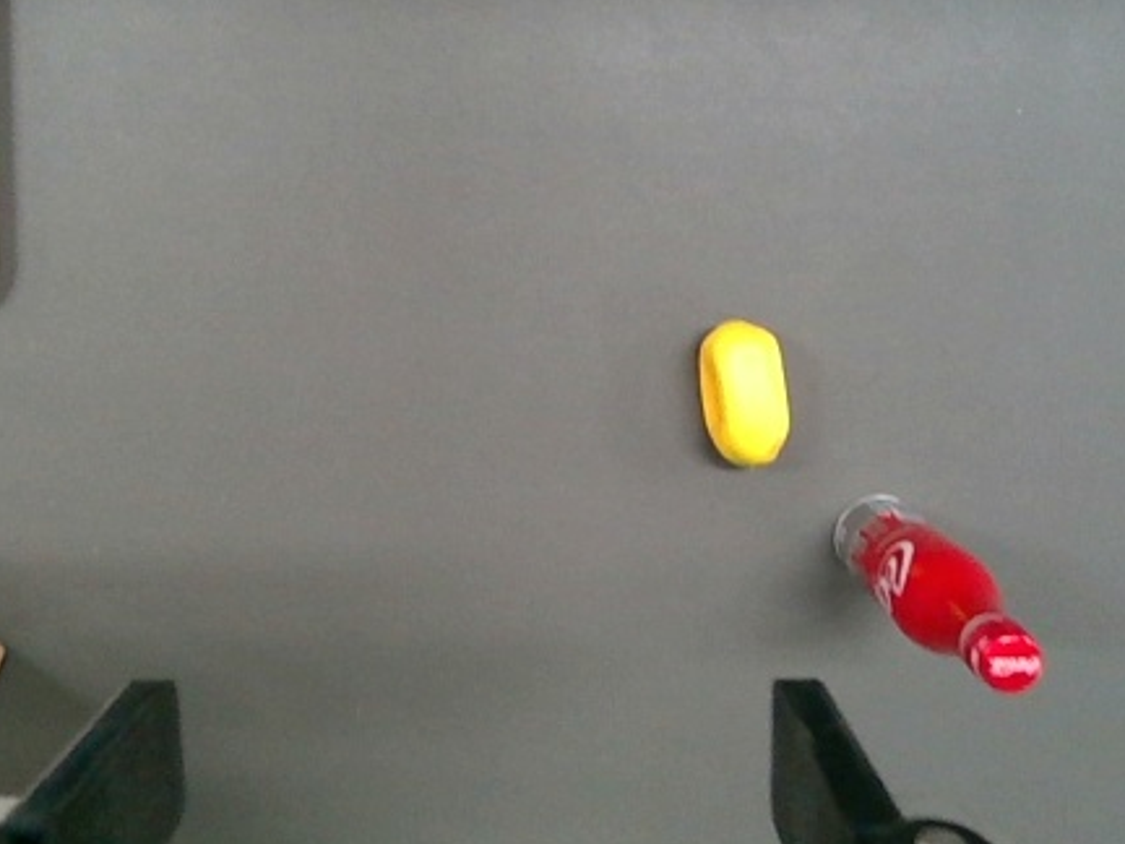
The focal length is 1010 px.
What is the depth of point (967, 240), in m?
0.584
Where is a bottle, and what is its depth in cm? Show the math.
Position in the image: (941, 595)
Opposite edges: (909, 638), (970, 556)
Size in pixels = sqrt((970 - 909)**2 + (638 - 556)**2) = 102 px
Physical size ~ 5.0 cm
Distance from the camera = focal length * physical size / size in pixels = 1010 * 5.0 / 102 = 49.5 cm
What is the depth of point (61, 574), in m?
0.606
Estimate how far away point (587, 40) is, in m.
0.573
